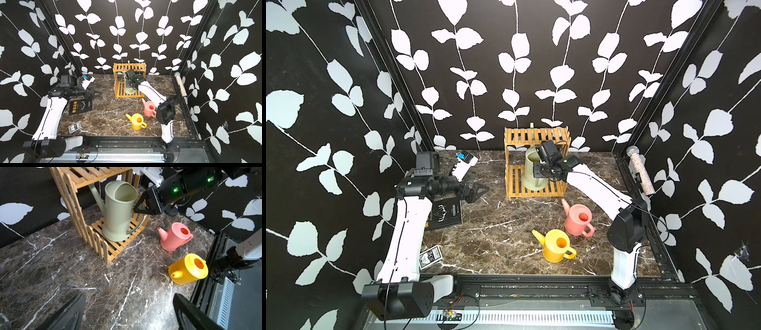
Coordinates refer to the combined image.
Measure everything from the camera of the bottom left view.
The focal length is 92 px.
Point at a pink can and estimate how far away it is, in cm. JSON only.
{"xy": [176, 237], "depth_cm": 42.3}
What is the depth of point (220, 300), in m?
0.42
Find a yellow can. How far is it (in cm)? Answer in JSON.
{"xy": [188, 270], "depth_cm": 33.6}
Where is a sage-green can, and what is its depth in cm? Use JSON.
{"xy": [119, 213], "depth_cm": 32.9}
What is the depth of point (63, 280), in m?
0.35
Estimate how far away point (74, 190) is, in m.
0.22
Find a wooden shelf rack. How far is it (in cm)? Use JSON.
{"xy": [79, 181], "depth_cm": 21.7}
